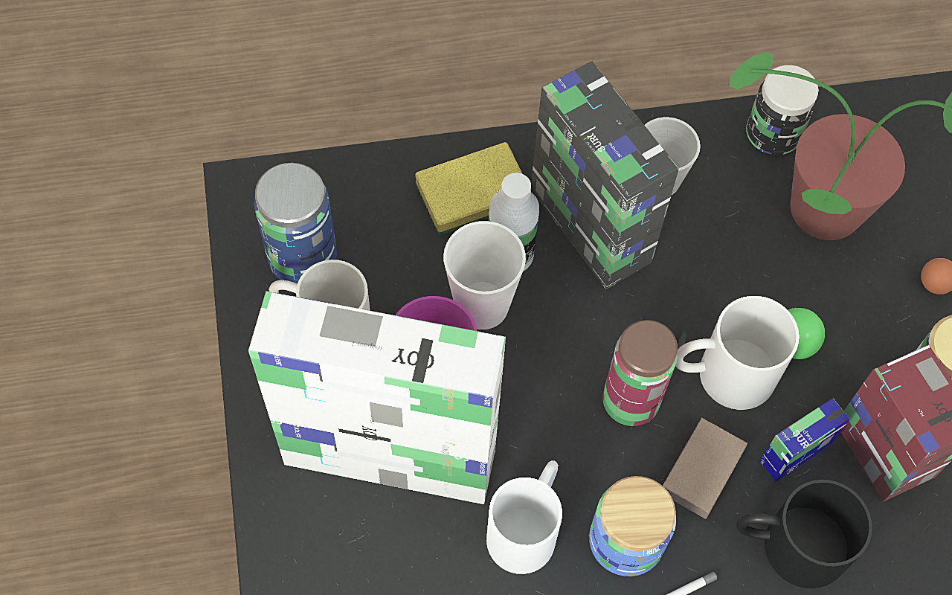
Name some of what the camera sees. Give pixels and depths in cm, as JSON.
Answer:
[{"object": "ball", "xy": [938, 276], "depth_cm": 151.7}, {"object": "cup", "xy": [484, 269], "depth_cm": 151.7}]

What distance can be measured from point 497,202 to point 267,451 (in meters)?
0.351

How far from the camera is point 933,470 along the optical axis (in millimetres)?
1410

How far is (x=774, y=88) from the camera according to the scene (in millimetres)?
1545

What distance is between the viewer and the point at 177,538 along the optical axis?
213.9cm

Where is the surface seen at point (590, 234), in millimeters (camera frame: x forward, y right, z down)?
(1497, 123, -67)

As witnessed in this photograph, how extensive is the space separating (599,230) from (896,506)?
1.365ft

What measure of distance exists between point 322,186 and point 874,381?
57.8cm

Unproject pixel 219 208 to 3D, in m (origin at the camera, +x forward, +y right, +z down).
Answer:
(1.576, -0.288, -0.100)

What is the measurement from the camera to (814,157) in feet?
4.915

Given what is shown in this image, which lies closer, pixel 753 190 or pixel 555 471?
pixel 555 471

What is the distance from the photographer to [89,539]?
84.08 inches

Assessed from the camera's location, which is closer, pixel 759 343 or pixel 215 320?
pixel 759 343

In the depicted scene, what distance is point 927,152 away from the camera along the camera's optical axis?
1.627m

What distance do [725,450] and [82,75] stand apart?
1.530m

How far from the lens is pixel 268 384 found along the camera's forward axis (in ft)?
4.085

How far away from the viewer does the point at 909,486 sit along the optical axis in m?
1.434
